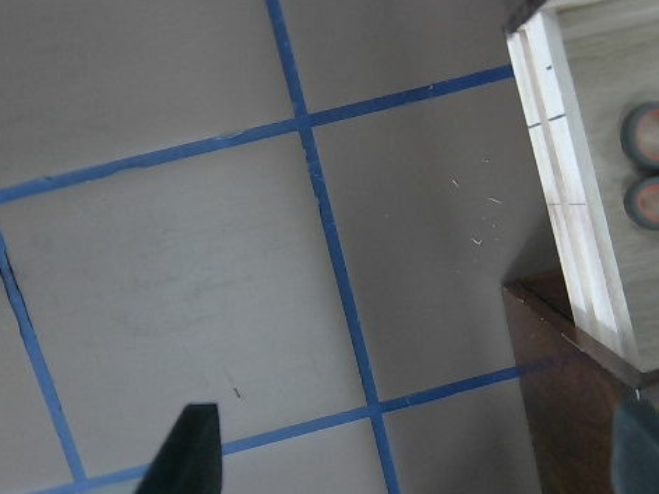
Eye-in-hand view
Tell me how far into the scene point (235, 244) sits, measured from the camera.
49.8 centimetres

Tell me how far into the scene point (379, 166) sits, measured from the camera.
49.1 centimetres

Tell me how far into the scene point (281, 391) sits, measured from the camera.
51.9 centimetres

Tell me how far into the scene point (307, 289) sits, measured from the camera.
50.5 centimetres

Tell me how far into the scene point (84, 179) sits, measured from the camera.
48.6 centimetres

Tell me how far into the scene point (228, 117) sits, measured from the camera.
48.1 centimetres

